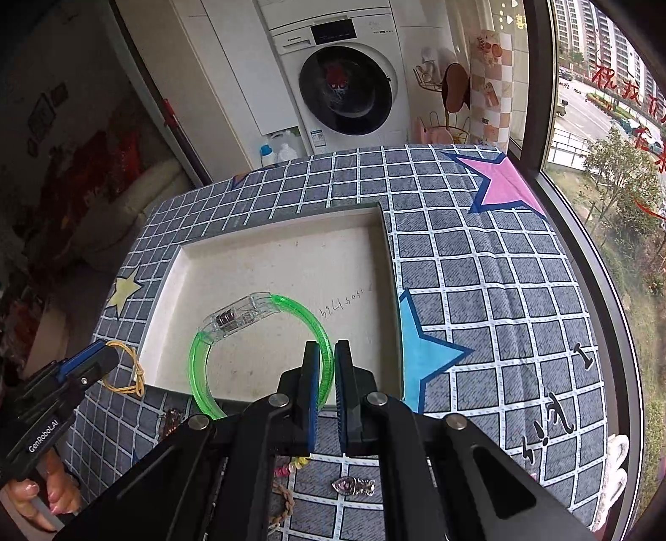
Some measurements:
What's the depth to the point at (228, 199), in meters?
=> ~0.441 meters
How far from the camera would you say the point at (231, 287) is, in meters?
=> ~0.300 meters
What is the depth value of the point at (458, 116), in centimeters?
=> ~107.1 centimeters
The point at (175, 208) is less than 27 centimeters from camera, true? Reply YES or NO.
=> NO
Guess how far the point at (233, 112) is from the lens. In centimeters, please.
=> ~104.9 centimeters
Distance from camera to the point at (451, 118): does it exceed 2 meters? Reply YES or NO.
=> NO
